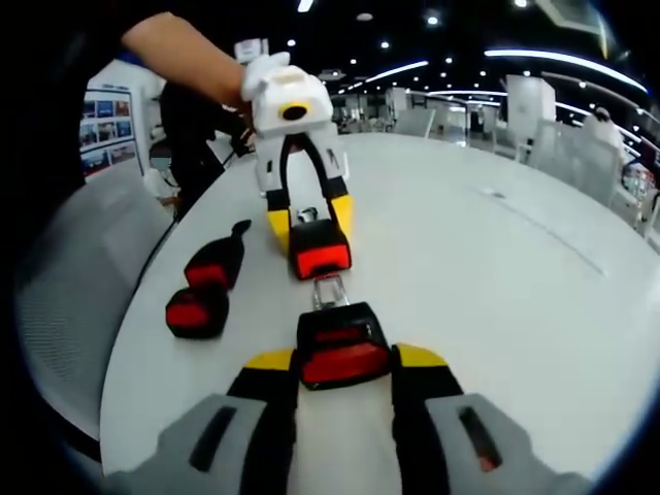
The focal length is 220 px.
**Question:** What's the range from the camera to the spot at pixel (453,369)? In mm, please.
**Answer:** 110

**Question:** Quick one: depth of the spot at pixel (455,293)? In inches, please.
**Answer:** 6.4

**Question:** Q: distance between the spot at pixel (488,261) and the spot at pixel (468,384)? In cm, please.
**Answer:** 13.9

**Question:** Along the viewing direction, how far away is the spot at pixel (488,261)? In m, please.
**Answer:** 0.189

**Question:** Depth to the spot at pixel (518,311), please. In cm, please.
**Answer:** 13.2

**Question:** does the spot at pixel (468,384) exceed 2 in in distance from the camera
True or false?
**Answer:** True.

